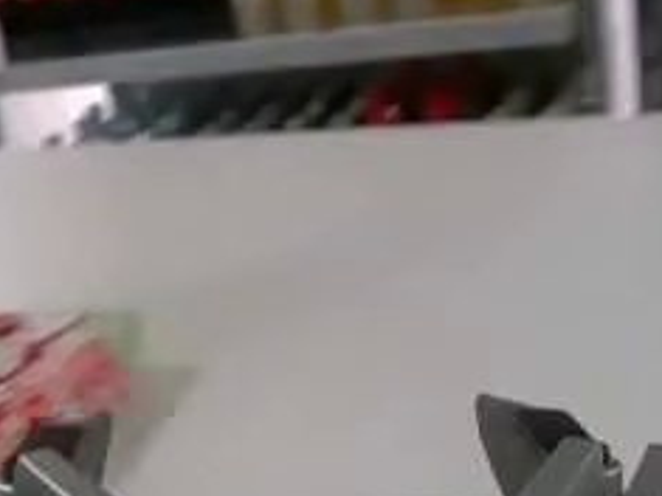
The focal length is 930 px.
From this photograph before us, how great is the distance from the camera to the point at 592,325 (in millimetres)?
435

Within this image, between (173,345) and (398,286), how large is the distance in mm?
124

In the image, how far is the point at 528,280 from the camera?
484 millimetres

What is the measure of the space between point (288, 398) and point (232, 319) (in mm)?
90

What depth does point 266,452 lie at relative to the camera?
39.1cm

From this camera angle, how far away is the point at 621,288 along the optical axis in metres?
0.460

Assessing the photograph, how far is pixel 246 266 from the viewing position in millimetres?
558

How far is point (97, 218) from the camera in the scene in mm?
679

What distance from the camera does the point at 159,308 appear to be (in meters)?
0.530

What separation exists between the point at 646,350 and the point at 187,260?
0.945ft

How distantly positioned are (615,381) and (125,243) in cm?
35.2

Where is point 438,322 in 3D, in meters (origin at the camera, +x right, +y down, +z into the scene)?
(0.051, 0.036, 0.461)

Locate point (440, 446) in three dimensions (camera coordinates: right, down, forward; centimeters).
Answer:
(4.3, 7.8, 37.2)

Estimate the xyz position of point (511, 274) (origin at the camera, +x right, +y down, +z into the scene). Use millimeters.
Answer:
(93, 14, 493)

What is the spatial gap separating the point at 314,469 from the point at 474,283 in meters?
0.159

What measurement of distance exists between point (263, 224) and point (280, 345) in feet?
0.521

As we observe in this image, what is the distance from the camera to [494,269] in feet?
1.637

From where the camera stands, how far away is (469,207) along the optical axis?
1.885ft
